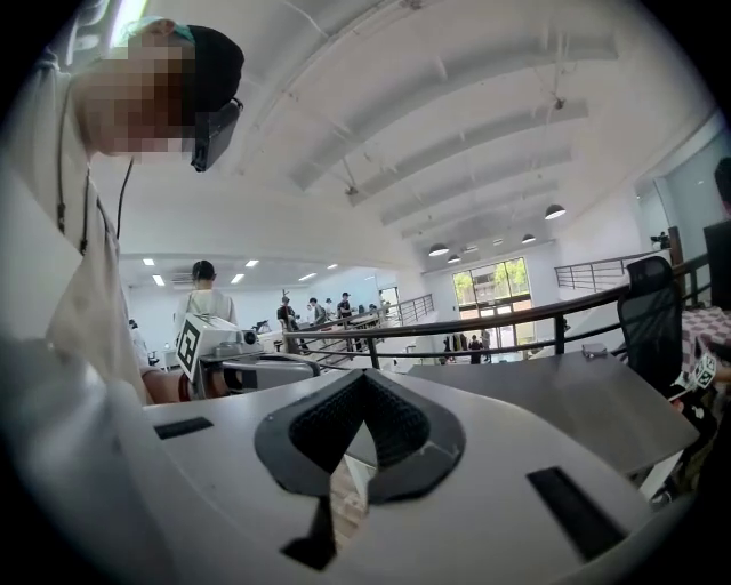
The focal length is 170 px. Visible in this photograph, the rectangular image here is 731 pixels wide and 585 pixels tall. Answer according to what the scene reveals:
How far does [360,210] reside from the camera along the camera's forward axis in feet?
14.425

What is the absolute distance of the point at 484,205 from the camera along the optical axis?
4.293 meters

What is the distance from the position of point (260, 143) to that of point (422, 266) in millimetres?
6306

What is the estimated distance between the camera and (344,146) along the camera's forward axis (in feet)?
7.462

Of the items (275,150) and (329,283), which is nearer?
(275,150)

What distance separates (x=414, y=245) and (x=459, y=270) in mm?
2073

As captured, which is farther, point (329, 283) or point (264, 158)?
point (329, 283)

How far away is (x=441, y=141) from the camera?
2419 millimetres

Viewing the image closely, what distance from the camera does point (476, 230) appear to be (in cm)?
555.1

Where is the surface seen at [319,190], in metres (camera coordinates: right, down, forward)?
(-0.987, -2.003, 3.226)

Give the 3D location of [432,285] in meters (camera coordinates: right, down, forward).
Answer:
(2.610, -0.082, 6.640)

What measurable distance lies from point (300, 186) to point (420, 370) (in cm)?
351.0

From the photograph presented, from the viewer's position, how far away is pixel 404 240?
6.140m

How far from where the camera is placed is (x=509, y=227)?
510.8 cm

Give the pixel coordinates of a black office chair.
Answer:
(651, 311)

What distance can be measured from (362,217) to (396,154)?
192.9 centimetres

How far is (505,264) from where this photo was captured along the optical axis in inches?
222.69
